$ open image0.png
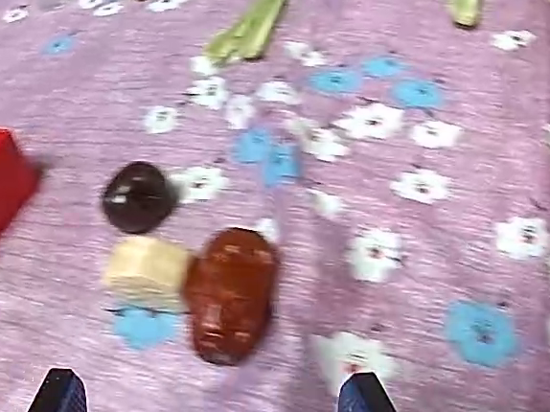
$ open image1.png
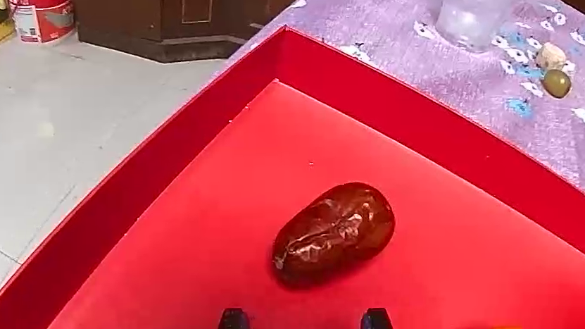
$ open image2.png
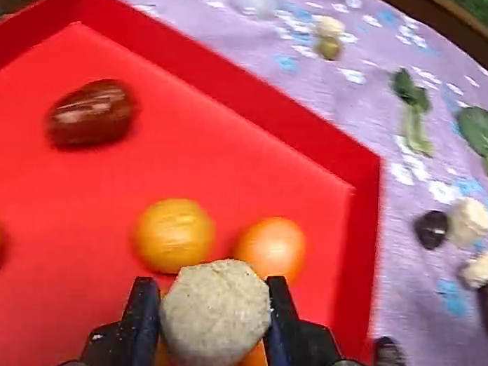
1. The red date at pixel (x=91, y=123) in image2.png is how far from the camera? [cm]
20.1
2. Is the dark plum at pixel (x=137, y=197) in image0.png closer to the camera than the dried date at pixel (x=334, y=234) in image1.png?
No
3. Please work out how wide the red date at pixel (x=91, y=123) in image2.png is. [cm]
3.1
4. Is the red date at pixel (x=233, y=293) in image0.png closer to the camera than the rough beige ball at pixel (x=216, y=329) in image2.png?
No
